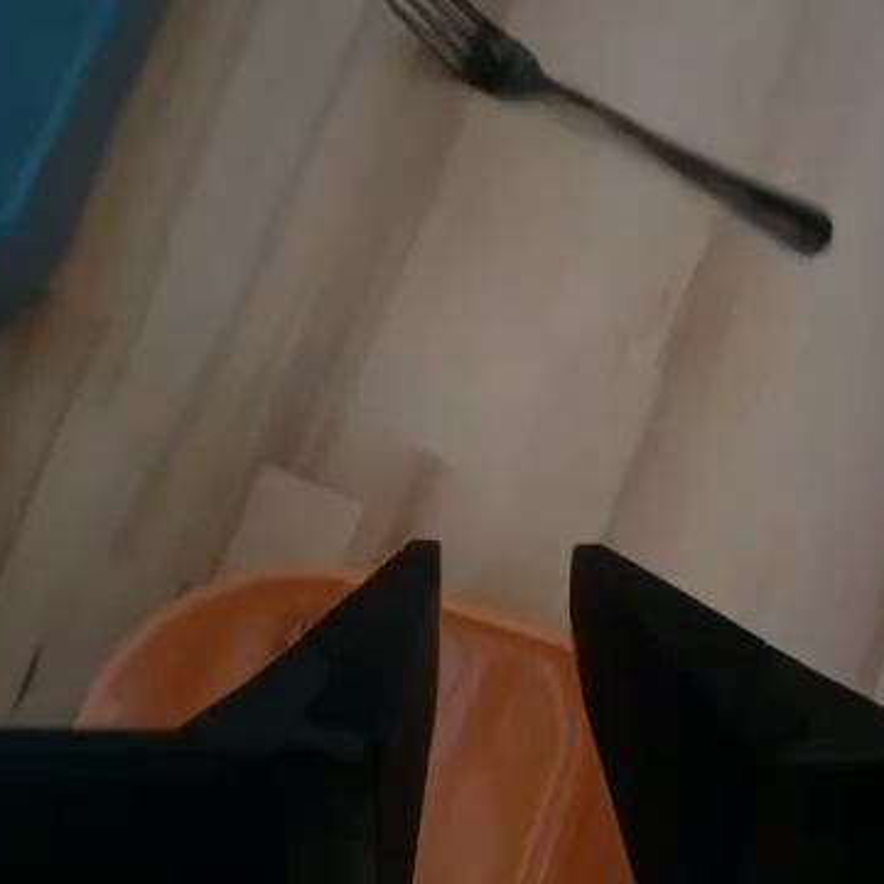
Given the gripper's current pointing direction, how far ahead of the fingertips is the dark fork located at [487, 60]? Answer: 24.6cm ahead.
tell me up or down in the wrist image to point at the dark fork located at [487, 60] Answer: Head up to aim at the dark fork located at [487, 60].
